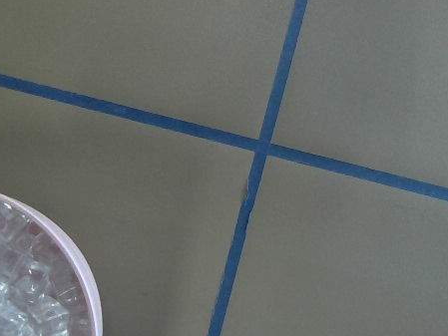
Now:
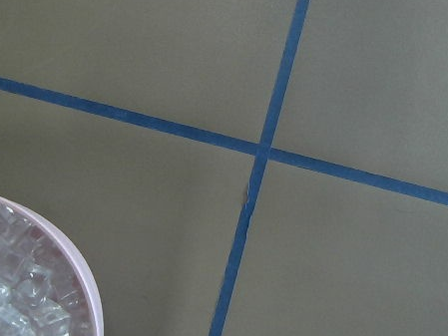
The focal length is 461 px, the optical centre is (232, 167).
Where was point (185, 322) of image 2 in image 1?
[184, 319]
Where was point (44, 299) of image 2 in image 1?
[42, 296]
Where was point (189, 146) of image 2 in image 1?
[188, 142]
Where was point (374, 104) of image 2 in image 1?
[374, 99]
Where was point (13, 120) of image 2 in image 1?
[11, 116]
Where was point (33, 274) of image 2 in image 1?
[31, 271]
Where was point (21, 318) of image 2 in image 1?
[19, 315]
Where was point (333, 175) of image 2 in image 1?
[333, 171]
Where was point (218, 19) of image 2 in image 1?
[216, 14]
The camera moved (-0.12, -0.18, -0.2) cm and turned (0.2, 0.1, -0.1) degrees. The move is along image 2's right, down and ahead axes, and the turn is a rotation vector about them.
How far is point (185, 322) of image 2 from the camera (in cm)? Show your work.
In image 1: (184, 319)
Lens distortion: small
Without the rotation = (184, 319) rotated by (-0.2, -0.1, 0.1) degrees = (183, 321)
Parallax in x = 183 - 185 = -2 px, too small to triangulate
Estimated depth ≈ 37.5 cm
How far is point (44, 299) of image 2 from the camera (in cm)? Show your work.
In image 1: (42, 296)
Lens distortion: small
Without the rotation = (42, 296) rotated by (-0.2, -0.1, 0.1) degrees = (41, 297)
Parallax in x = 41 - 44 = -3 px, too small to triangulate
Estimated depth ≈ 32.0 cm
